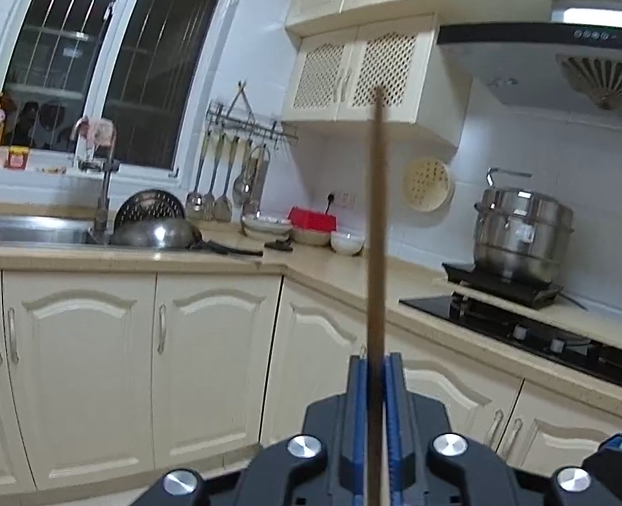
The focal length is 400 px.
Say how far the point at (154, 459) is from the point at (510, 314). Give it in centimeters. Just about 116.8 centimeters.
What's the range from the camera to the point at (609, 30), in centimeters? Depth: 62.9 centimeters.
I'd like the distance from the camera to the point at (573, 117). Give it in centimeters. I'd say 112.5 centimeters.
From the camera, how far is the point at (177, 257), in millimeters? Somewhere near 1072 millimeters.
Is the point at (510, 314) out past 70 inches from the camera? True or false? False
